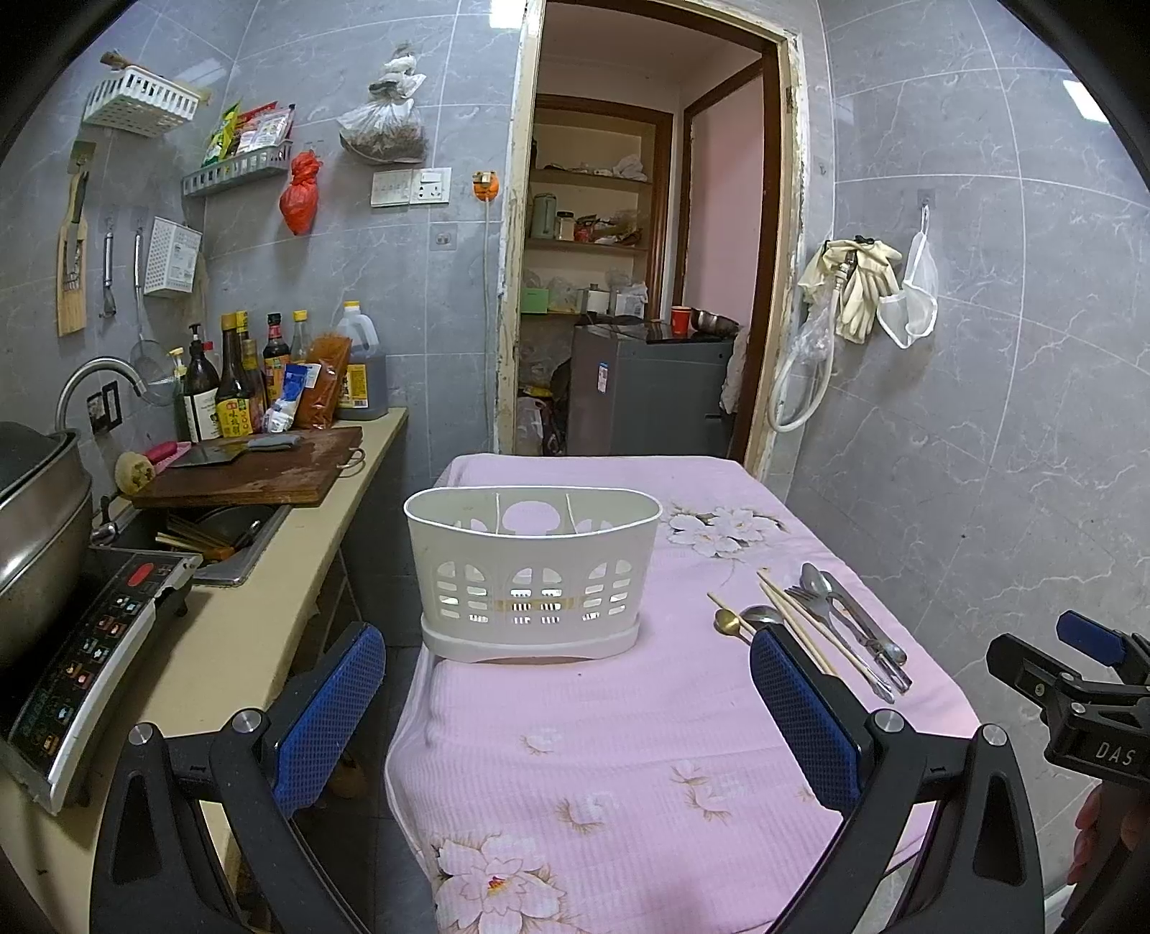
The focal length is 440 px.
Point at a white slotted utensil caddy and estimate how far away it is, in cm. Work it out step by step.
Location: (560, 591)
Edge pixels: (417, 574), (646, 572)
Apparent span = √((646 - 417)² + (574 - 572)²) = 229 px
Physical span ≈ 17.3 cm
Depth = focal length · physical span / apparent span = 440 · 17.3 / 229 = 33.2 cm
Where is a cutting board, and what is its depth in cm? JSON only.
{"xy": [301, 475], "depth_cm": 53.5}
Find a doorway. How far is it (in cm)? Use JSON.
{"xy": [601, 251], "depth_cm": 206.5}
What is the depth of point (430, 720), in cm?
28.7
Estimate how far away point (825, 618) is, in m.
0.389
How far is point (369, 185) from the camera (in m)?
0.690
